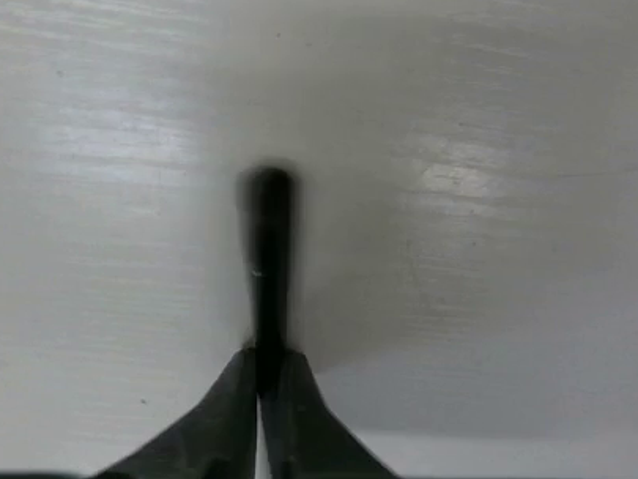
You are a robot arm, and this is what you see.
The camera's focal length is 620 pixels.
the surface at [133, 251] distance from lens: 12.6 cm
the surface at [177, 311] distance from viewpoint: 13.5 cm
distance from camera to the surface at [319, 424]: 9.5 cm
